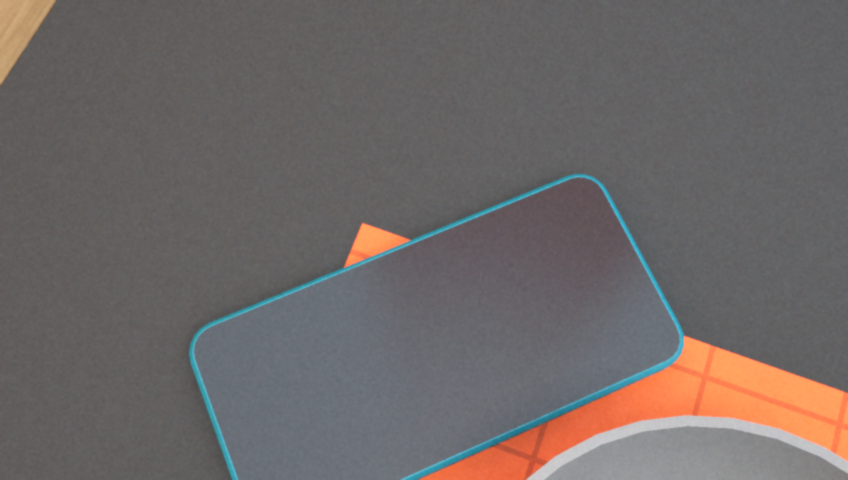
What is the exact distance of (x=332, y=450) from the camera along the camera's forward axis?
1.000 feet

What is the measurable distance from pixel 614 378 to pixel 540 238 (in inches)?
2.17

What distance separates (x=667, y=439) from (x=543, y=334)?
0.063 metres

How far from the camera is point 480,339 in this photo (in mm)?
317

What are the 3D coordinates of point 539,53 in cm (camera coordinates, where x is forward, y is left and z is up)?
(36.4, -4.6, 7.4)

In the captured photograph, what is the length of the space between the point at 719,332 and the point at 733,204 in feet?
0.163

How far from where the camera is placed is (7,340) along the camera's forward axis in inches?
12.83

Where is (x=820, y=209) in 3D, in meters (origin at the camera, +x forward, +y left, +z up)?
(0.343, -0.147, 0.011)

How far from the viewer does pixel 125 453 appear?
313 millimetres

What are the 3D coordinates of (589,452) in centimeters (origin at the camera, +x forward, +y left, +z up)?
(25.9, -4.6, -6.0)

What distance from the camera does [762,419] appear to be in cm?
31.7

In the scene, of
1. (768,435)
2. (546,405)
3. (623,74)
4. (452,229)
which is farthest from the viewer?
(623,74)

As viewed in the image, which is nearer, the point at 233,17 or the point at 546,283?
the point at 546,283

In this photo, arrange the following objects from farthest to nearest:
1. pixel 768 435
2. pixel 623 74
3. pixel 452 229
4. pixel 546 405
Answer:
1. pixel 623 74
2. pixel 452 229
3. pixel 546 405
4. pixel 768 435

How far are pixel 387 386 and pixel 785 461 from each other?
0.126 metres

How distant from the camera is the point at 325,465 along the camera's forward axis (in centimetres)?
30.3

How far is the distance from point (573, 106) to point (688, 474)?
0.145 meters

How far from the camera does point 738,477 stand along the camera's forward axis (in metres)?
0.281

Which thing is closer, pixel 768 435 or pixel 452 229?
pixel 768 435

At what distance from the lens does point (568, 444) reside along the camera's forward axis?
0.314 m

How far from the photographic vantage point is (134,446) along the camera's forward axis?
1.029ft

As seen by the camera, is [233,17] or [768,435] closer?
[768,435]

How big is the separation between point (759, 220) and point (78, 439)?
0.254 m
